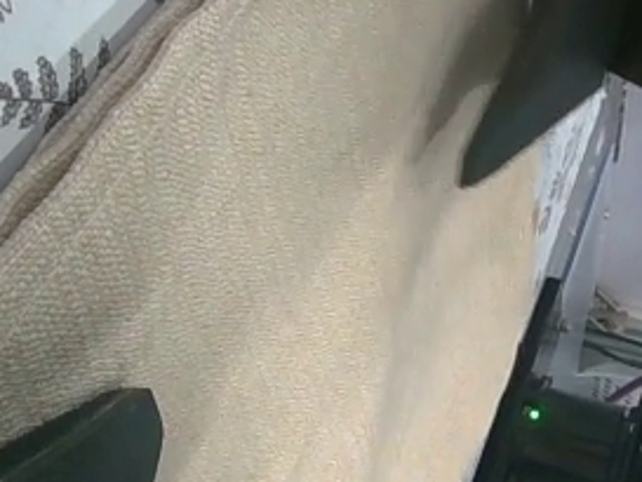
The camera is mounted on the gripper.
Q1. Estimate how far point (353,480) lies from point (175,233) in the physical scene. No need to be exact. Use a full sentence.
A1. The direct distance between point (175,233) and point (353,480) works out to 134 mm.

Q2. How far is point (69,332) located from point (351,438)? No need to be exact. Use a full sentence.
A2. From point (69,332) to point (351,438) it is 136 mm.

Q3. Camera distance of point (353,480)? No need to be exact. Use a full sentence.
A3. The depth of point (353,480) is 265 mm.

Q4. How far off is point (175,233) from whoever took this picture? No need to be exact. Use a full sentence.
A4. The camera's distance to point (175,233) comes out to 156 mm.

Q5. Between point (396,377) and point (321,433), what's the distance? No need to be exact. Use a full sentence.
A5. The segment joining point (396,377) and point (321,433) has a length of 51 mm.

